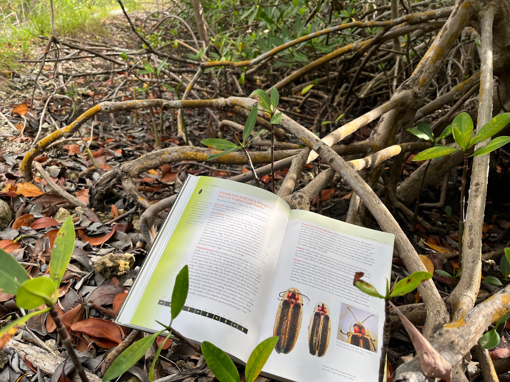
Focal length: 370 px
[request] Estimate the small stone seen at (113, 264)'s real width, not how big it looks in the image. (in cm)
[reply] I'd say 3.5 cm.
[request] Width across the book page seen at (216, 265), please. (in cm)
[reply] Something like 15.0 cm.
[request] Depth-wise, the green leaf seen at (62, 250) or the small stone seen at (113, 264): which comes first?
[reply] I'd say the green leaf.
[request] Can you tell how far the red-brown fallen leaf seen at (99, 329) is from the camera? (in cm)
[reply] Close to 51.9 cm.
